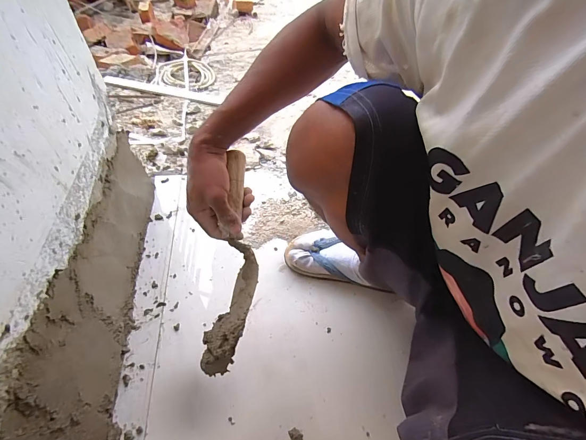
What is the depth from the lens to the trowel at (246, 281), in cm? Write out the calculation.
Edge pixels: (244, 154), (216, 375)
Real size across the line of sight ≈ 31.4 cm
Size in the image = sqrt((244 - 216)^2 + (375 - 154)^2) = 223 px
Focal length ≈ 310 px
Depth = focal length * real size / size in the image = 310 * 31.4 / 223 = 43.7 cm
